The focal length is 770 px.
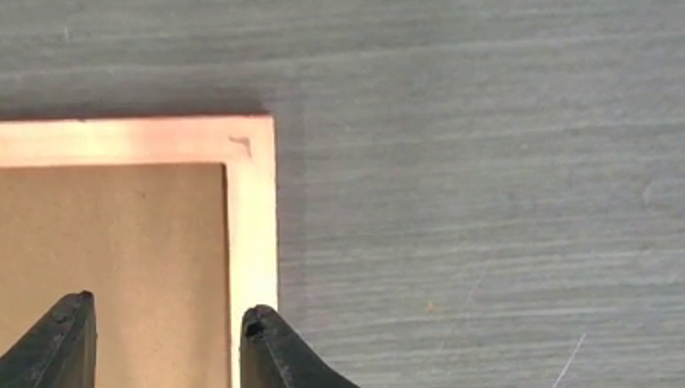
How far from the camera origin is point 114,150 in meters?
0.25

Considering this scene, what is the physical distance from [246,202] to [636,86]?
138 mm

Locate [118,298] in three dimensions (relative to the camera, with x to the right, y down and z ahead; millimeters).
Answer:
(-79, 37, 262)

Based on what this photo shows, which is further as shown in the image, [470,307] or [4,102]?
[470,307]

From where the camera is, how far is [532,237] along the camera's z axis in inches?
11.38

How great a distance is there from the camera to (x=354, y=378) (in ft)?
0.94

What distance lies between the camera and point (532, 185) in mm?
287

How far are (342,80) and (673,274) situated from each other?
135 millimetres

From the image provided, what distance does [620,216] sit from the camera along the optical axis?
29.2cm

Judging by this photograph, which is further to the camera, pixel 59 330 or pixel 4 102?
pixel 4 102

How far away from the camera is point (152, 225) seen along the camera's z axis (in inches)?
10.30

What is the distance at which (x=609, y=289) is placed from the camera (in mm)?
295

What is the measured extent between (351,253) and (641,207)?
101mm

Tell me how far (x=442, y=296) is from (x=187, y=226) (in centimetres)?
9.5

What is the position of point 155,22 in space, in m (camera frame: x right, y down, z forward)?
(-0.065, -0.059, 0.262)

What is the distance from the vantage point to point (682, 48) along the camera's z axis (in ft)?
0.94

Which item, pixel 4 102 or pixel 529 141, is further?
pixel 529 141

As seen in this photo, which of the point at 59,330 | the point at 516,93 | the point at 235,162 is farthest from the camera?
the point at 516,93

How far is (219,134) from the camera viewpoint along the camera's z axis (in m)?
0.25

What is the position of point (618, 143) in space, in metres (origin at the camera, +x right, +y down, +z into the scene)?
(0.092, -0.017, 0.289)

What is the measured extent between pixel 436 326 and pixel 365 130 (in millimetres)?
75

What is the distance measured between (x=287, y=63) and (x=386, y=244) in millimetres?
73

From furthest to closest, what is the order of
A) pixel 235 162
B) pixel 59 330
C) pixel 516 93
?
pixel 516 93 > pixel 235 162 > pixel 59 330
